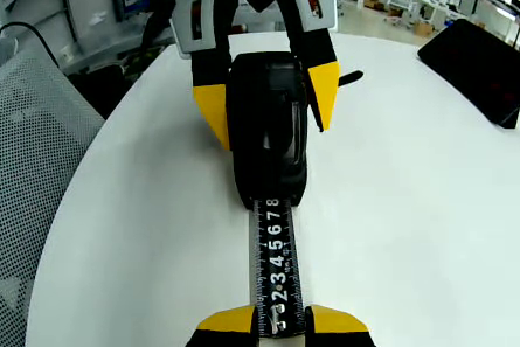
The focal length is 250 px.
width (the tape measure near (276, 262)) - 2.2 cm
